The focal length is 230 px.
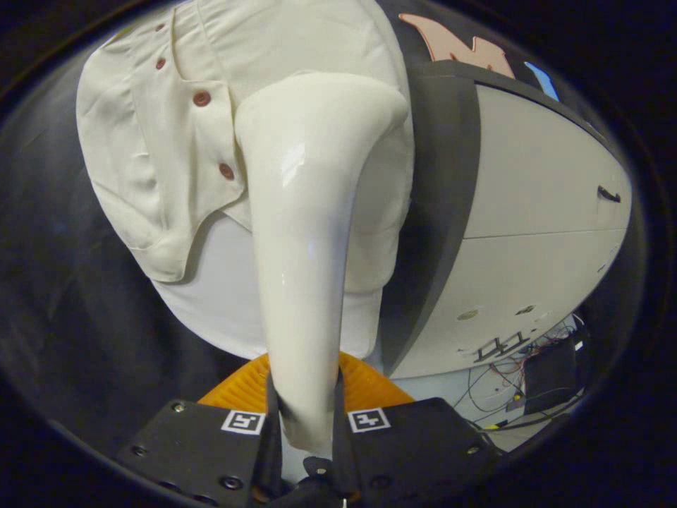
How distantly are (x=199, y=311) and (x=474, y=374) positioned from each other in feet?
3.727

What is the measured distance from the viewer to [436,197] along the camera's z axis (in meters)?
0.167

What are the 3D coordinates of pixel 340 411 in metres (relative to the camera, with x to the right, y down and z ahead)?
(0.003, 0.071, 0.072)

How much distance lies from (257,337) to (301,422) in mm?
268

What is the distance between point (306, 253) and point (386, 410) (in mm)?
76

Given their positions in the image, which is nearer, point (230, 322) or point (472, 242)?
point (472, 242)

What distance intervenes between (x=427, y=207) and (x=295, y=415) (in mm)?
195

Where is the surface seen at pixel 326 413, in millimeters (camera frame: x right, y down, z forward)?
(-3, 93, 91)

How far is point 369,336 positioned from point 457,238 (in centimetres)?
16.1

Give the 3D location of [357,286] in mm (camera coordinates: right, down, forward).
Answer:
(17, 33, 200)

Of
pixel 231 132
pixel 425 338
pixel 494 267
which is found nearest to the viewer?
pixel 231 132

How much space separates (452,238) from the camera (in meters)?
0.175

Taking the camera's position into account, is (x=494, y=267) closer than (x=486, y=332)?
Yes

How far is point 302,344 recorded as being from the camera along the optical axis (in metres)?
0.087

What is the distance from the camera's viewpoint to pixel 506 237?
173mm

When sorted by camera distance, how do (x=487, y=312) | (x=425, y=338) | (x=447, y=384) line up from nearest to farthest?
1. (x=487, y=312)
2. (x=425, y=338)
3. (x=447, y=384)

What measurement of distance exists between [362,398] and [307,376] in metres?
0.028

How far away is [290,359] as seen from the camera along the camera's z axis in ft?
0.289

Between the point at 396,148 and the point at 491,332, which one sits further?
the point at 491,332

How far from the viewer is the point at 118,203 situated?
17.4cm

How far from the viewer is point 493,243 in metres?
0.180

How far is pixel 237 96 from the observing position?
108 millimetres

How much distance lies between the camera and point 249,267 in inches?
8.54
